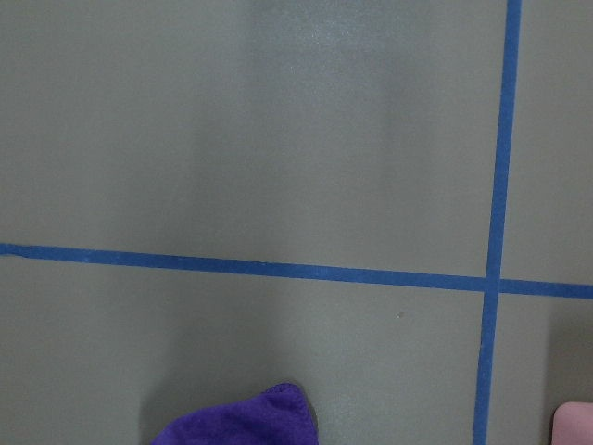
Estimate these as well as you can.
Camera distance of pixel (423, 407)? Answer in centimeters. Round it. 30 centimeters, roughly.
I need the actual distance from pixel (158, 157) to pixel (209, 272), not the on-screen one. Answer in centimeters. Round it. About 9 centimeters.
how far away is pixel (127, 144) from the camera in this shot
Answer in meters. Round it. Maybe 0.31 meters.
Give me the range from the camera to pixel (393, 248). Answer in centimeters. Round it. 30 centimeters or so.
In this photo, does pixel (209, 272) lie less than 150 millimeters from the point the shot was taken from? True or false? false
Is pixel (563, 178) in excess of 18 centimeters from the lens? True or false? true
